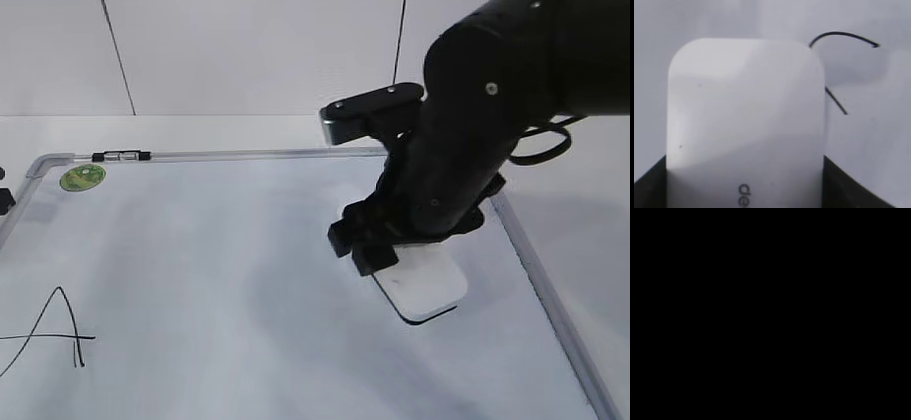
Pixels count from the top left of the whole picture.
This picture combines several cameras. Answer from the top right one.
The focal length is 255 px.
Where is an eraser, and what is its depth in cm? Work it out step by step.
Location: (744, 115)
Edge pixels: (667, 144), (822, 144)
Span in the image = 822 - 667 = 155 px
Real span: about 5.9 cm
Distance from the camera = focal length * real span / span in the image = 255 * 5.9 / 155 = 9.7 cm
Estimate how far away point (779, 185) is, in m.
0.097
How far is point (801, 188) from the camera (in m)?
0.098
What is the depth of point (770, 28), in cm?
19.0
